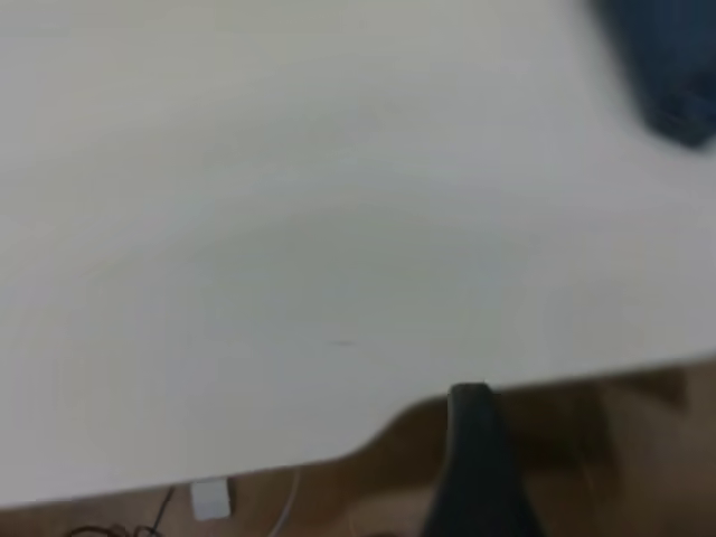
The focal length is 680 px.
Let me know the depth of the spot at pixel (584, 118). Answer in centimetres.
About 43.0 cm
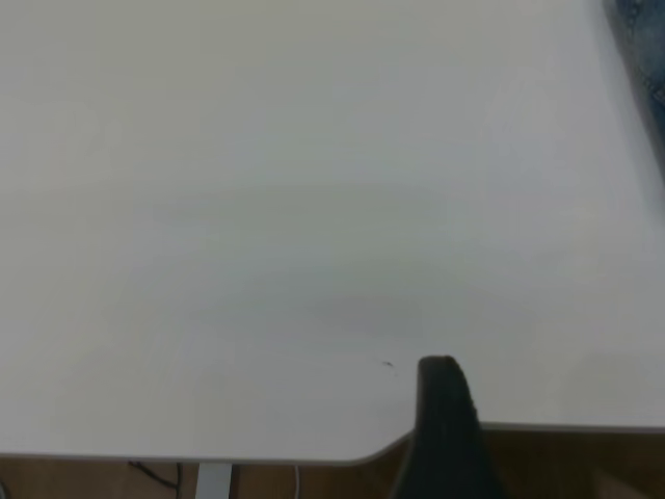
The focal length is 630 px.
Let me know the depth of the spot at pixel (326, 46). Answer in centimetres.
About 49.5 cm
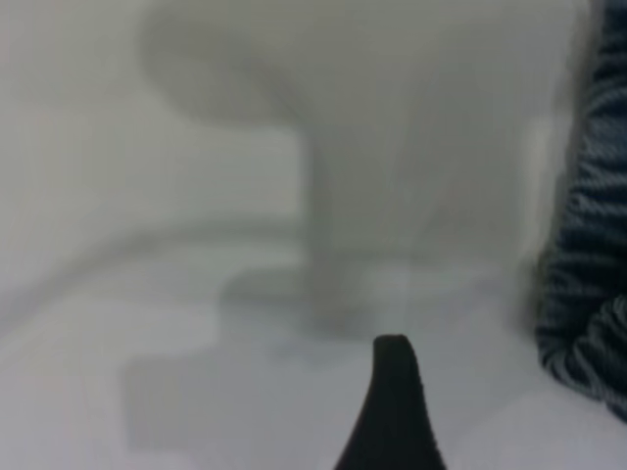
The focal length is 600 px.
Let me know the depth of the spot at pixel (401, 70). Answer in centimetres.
About 15.4 cm
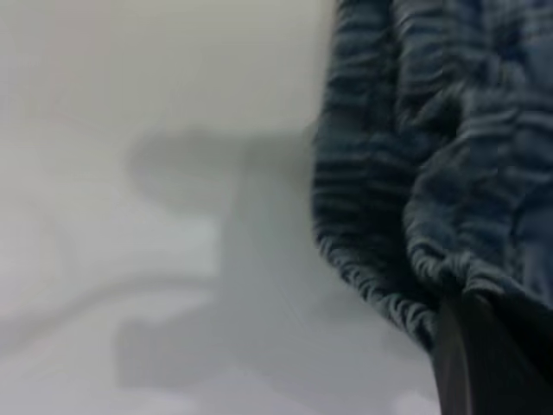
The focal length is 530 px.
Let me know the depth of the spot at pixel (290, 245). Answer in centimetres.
About 29.5 cm
